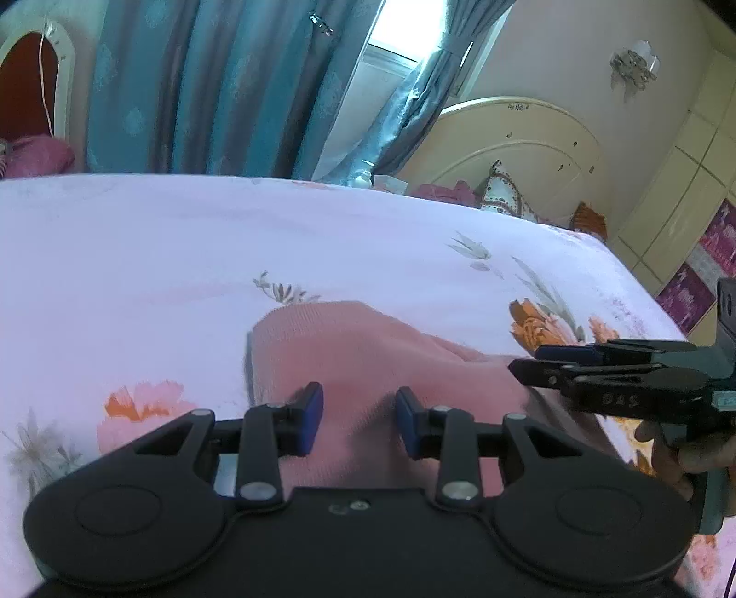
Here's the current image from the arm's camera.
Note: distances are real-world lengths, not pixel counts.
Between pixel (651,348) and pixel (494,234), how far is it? Approx. 28.5 cm
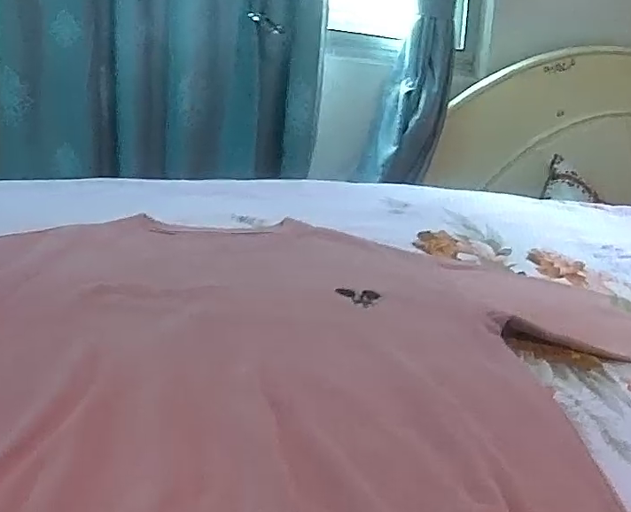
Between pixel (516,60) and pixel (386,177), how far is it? Approx. 59.1 cm
